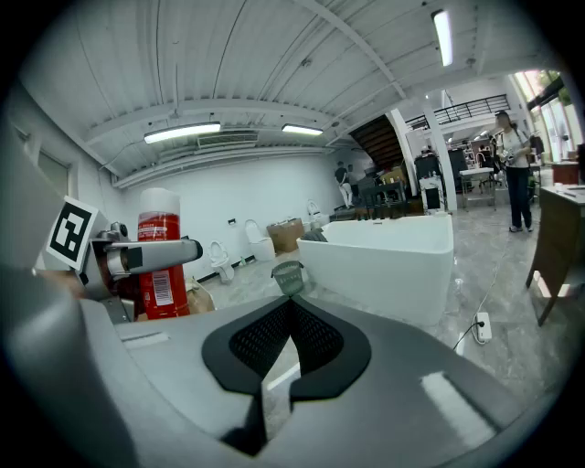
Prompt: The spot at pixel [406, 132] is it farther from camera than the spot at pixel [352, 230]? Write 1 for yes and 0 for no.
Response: 1

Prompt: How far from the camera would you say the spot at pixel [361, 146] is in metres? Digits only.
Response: 4.14

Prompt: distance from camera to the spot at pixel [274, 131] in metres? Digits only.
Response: 2.67

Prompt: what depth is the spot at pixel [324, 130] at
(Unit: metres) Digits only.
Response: 3.10

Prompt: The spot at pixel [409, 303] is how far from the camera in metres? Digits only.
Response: 0.69

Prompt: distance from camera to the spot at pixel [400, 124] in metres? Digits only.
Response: 2.73

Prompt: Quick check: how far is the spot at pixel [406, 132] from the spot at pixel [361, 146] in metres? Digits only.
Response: 1.59

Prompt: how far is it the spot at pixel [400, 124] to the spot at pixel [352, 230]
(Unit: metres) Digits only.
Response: 3.93

